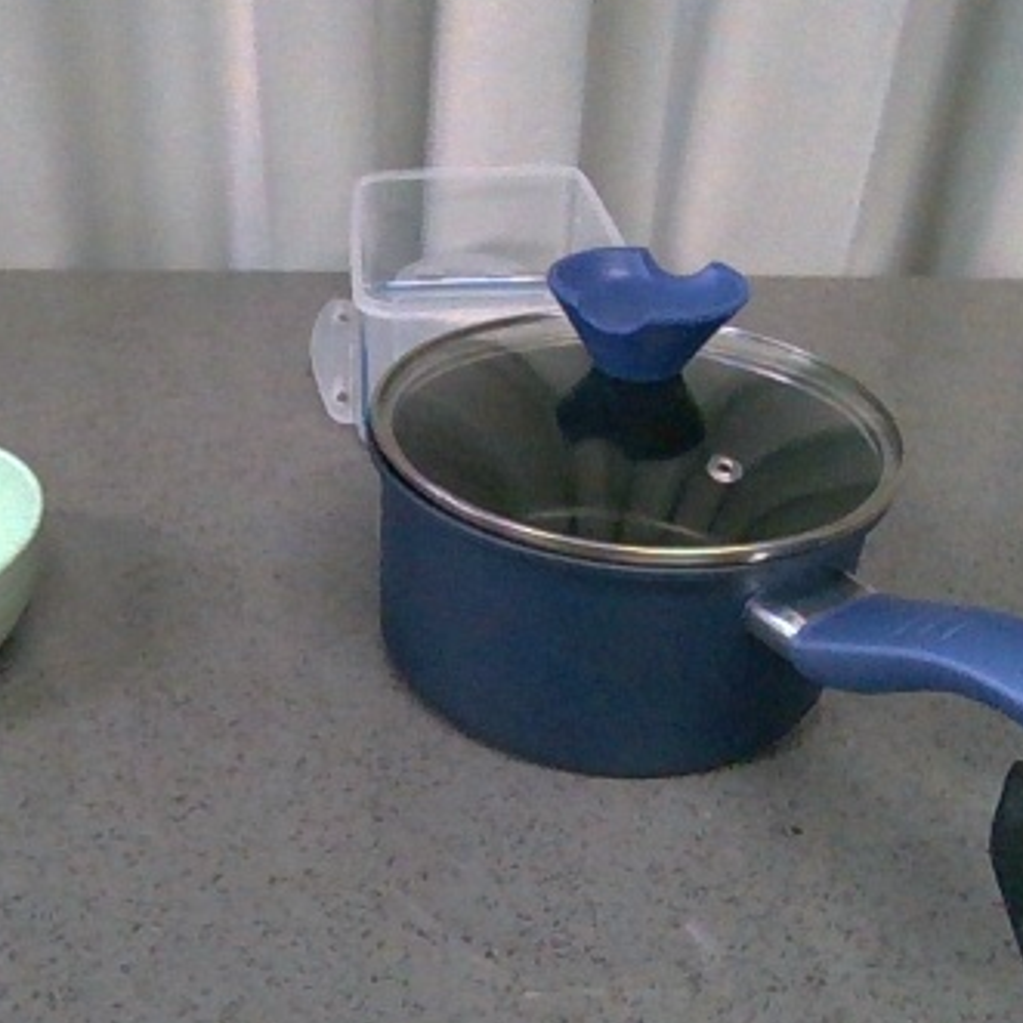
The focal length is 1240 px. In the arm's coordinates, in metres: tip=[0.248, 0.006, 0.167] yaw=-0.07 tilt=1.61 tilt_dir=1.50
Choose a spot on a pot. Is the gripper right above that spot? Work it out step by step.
Pot: at (715, 610)
Where the gripper would land: below the image
Offset right in the image ~ 0.085 m
Offset up in the image ~ 0.208 m
Image right, in the arm's axes = (cos(yaw), sin(yaw)) = (cos(-0.07), sin(-0.07)) = (0.998, -0.070)
Image up, in the arm's axes = (-sin(yaw), cos(yaw)) = (0.070, 0.998)
Move = offset right * image right + offset up * image up = 0.085 * (0.998, -0.070) + 0.208 * (0.070, 0.998) = (0.099, 0.202) m
Goal = tip + move = (0.248, 0.006) + (0.099, 0.202) = (0.347, 0.208) m
Distance to move = sqrt(0.099**2 + 0.202**2) = 0.225 m
Lined up (within 0.02 m)? 0.225 >= 0.02, so no
